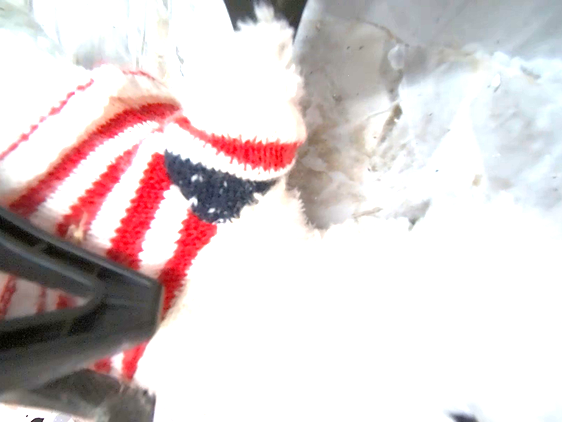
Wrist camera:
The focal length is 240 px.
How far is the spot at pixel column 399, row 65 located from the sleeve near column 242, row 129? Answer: approximately 7.6 centimeters
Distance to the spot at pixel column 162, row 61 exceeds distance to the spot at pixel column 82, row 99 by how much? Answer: approximately 6.3 centimeters
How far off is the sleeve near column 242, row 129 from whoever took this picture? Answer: approximately 6.6 centimeters
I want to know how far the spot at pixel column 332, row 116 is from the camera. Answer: approximately 11.4 centimeters
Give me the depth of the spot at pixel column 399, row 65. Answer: approximately 9.9 centimeters
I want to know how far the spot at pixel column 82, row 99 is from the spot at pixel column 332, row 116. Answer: approximately 9.8 centimeters
